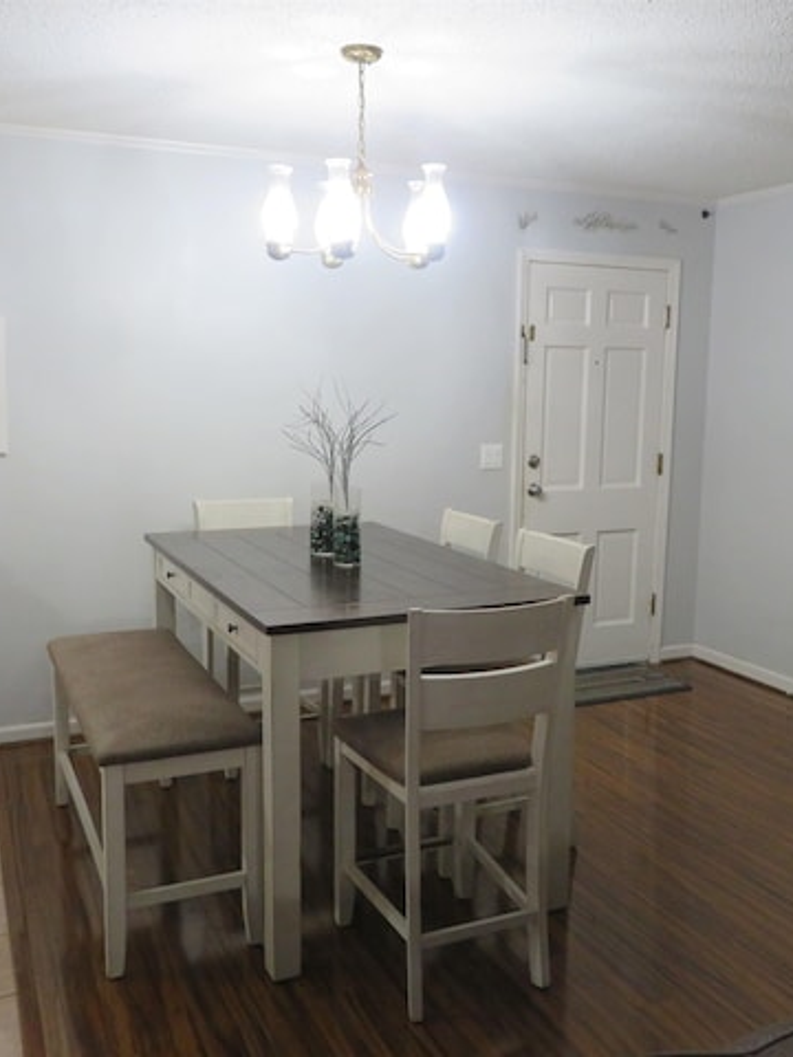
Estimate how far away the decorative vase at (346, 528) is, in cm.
307.6
